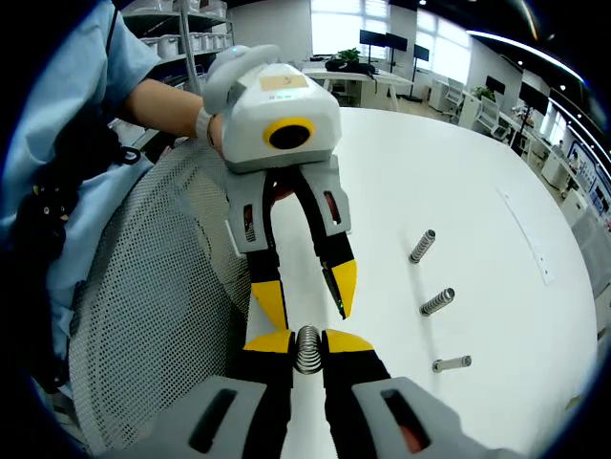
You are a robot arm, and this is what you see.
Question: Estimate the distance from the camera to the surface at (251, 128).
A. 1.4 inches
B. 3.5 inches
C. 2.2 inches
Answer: B

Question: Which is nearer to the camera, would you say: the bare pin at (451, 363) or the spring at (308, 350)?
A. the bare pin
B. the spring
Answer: B

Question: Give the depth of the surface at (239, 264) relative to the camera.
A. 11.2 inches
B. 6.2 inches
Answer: A

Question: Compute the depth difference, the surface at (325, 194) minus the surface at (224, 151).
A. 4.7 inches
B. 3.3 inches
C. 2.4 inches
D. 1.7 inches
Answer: D

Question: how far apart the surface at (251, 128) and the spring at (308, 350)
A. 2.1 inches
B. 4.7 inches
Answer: B

